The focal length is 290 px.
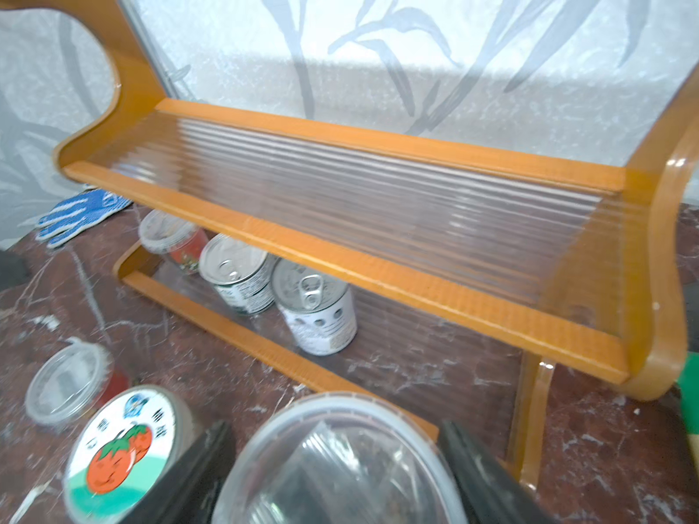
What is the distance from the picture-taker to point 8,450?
289 mm

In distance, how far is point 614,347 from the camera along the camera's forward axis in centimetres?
14.5

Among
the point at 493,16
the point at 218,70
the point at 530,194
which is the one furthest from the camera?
the point at 218,70

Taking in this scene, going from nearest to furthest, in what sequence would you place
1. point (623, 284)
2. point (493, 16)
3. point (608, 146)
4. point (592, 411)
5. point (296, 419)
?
point (296, 419), point (623, 284), point (592, 411), point (493, 16), point (608, 146)

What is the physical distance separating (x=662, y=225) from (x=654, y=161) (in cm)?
4.0

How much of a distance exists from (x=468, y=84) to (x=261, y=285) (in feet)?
1.296

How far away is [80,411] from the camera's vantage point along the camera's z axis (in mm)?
249

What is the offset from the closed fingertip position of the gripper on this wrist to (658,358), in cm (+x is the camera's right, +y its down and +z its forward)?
(13.2, -1.4, 3.4)

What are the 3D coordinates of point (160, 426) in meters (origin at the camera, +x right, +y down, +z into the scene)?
(-0.139, 0.113, 0.208)

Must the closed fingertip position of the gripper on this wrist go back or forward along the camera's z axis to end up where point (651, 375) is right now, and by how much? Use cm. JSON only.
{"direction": "forward", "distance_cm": 3.6}

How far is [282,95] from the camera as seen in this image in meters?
0.580

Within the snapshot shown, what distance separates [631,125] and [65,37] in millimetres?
922

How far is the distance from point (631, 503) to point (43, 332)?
642 mm

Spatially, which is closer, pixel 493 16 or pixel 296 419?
pixel 296 419

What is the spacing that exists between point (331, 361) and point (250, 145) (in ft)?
0.735

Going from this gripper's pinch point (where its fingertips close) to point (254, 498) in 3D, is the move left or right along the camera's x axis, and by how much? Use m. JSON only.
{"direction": "left", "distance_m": 0.022}

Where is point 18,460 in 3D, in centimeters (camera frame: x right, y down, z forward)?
(-34.1, 19.1, 28.3)

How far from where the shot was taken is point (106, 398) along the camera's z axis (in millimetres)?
268

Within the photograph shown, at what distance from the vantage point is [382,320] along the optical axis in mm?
337

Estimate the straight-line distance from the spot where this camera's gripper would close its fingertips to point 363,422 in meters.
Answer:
0.014

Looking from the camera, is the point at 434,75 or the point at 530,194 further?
the point at 434,75

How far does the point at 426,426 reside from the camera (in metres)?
0.255

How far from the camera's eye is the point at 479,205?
214mm

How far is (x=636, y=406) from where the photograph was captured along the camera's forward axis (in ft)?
0.887

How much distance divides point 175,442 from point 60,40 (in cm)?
71.5

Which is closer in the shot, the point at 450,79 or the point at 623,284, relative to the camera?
the point at 623,284

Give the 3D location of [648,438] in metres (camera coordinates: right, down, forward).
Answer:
(0.247, 0.137, 0.256)
